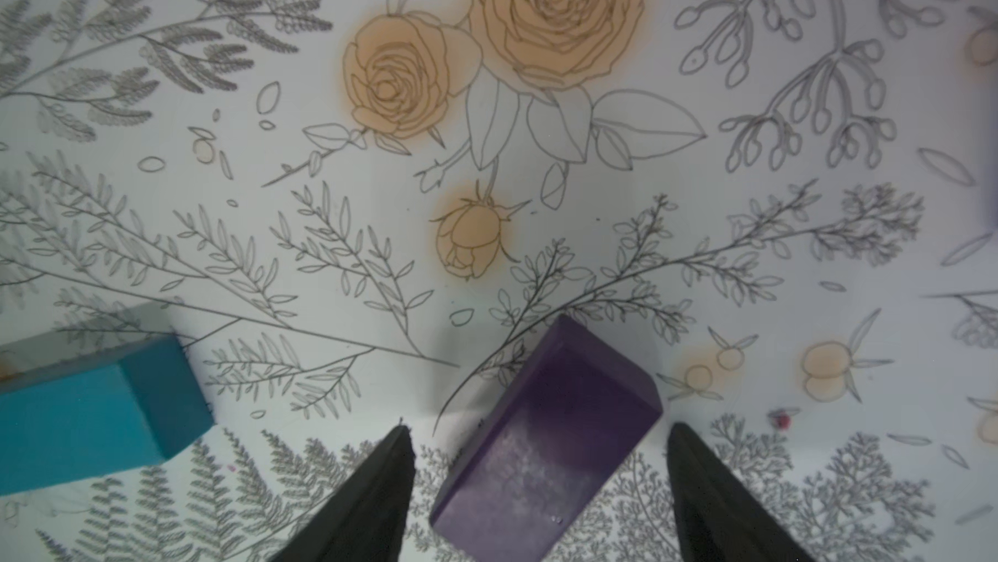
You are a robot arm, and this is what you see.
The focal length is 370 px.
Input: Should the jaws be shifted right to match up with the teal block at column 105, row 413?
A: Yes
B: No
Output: B
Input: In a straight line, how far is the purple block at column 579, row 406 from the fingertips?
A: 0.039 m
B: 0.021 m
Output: B
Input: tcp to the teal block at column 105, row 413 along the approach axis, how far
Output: 0.006 m
